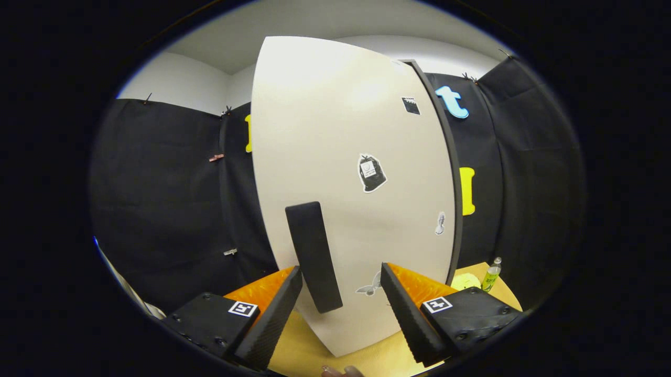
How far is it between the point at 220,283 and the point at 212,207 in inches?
19.31

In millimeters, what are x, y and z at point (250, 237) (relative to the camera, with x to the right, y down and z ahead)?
(-503, 271, 846)

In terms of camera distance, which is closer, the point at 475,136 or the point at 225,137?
the point at 475,136

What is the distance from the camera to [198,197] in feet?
2.257

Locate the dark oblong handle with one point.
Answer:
[313, 256]

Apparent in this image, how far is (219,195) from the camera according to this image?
82.7cm

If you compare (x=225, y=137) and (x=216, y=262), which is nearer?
(x=216, y=262)

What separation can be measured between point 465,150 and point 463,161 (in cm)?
7.9

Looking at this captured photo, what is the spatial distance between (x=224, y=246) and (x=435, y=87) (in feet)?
5.326

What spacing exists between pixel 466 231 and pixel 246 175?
1307mm

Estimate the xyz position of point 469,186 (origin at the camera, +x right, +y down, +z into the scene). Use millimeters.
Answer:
(719, -59, 754)

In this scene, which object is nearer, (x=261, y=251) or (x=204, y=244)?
(x=204, y=244)

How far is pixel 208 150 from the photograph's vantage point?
779 mm

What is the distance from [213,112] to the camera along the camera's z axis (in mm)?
805

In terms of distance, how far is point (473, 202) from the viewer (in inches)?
29.95

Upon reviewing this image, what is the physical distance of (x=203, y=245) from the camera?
0.648 metres

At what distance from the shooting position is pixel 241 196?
33.44 inches

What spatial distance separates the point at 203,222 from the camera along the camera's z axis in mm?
686
